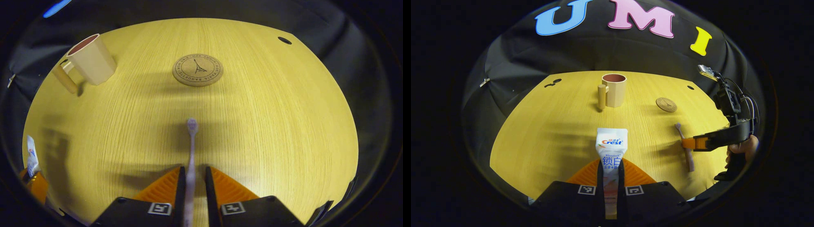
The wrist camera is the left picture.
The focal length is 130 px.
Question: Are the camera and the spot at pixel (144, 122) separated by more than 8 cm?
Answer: Yes.

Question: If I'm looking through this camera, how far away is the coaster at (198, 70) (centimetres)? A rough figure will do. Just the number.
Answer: 22

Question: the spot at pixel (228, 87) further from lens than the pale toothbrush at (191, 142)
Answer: Yes.

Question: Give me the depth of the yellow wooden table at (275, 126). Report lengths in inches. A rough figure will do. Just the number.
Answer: 7

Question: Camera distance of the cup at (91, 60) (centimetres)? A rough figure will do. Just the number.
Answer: 15

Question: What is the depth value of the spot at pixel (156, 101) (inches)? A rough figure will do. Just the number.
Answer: 7

